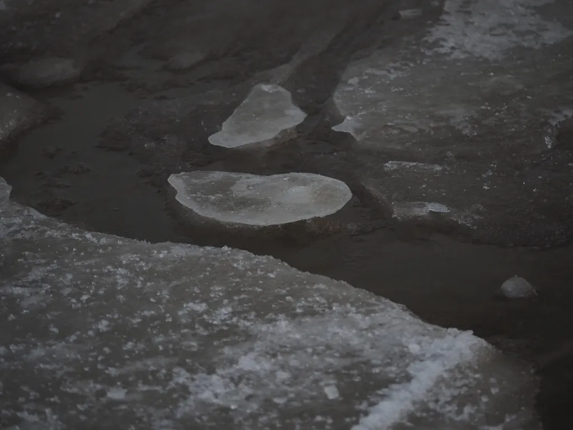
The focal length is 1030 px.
Along its longest axis, how long is the large ice shard at (x=259, y=196)?
Maybe 0.46m.

